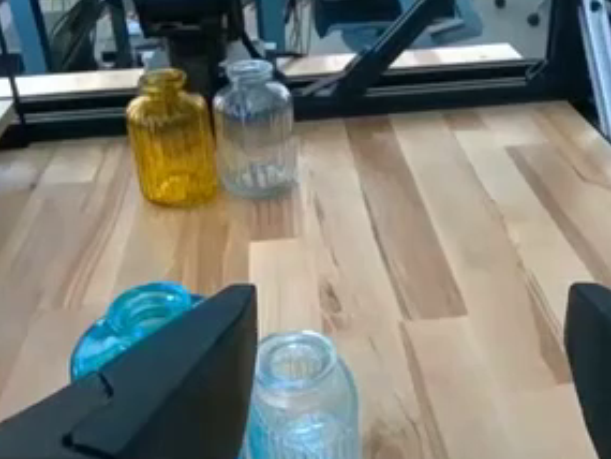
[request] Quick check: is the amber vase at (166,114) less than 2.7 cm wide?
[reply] No
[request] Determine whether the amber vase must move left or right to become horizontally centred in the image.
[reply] Right
